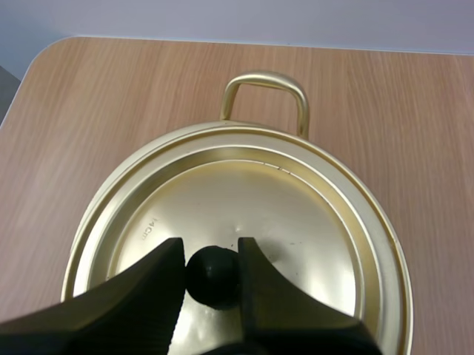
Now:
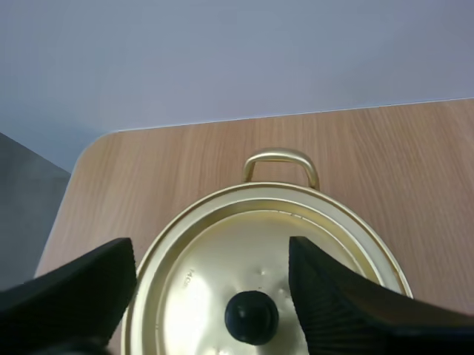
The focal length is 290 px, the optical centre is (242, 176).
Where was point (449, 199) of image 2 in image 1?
[435, 156]
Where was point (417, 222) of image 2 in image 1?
[399, 175]
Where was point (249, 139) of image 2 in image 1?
[235, 66]
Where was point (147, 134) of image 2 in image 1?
[117, 45]
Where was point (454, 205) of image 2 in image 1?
[439, 163]
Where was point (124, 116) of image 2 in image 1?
[91, 16]
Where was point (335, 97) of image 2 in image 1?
[337, 31]
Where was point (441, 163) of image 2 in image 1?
[435, 119]
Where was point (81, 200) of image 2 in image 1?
[32, 109]
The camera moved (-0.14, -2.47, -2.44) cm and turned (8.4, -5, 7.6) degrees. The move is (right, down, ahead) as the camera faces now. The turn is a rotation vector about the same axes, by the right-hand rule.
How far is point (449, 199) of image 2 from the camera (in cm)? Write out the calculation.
In image 1: (435, 156)
Lens distortion: small
With the camera's turn undone = (435, 156) rotated by (-8.4, 5, -7.6) degrees = (471, 170)
Parallax in y = 170 - 199 = -29 px
Pixels from centre = 170 - 176 = -6 px
Depth = (focal length × move down - pixels from centre × move ahead) / parallax = (290 × (-2.47) - (-6) × (-2.44)) / (-29) = (-716.3 - 14.64) / (-29) = -730.94 / (-29) = 25.2 cm
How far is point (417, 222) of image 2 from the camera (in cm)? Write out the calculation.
In image 1: (399, 175)
Lens distortion: small
With the camera's turn undone = (399, 175) rotated by (-8.4, 5, -7.6) degrees = (436, 195)
Parallax in y = 195 - 222 = -27 px
Pixels from centre = 195 - 176 = 19 px
Depth = (focal length × move down - pixels from centre × move ahead) / parallax = (290 × (-2.47) - 19 × (-2.44)) / (-27) = (-716.3 - (-46.36)) / (-27) = -669.94 / (-27) = 24.8 cm
